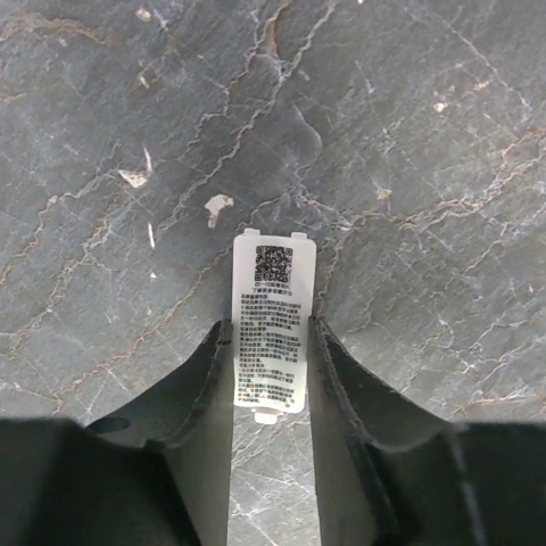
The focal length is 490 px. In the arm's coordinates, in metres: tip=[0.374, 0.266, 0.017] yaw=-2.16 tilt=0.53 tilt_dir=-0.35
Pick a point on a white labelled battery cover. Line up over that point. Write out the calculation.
White labelled battery cover: at (274, 261)
Going straight down, the gripper lands at: (273, 329)
Gap right in the image ≈ 0.000 m
Gap up in the image ≈ 0.022 m
Image right, in the arm's axes = (cos(yaw), sin(yaw)) = (cos(-2.16), sin(-2.16)) = (-0.556, -0.831)
Image up, in the arm's axes = (-sin(yaw), cos(yaw)) = (0.831, -0.556)
Move = gap right × image right + gap up × image up = 0.000 × (-0.556, -0.831) + 0.022 × (0.831, -0.556) = (0.018, -0.012) m
New position = tip + move = (0.374, 0.266) + (0.018, -0.012) = (0.392, 0.254) m
Length of the move = √(0.018² + (-0.012)²) = 0.022 m
Lined up already (within 0.02 m)? 0.022 ≥ 0.02, so no
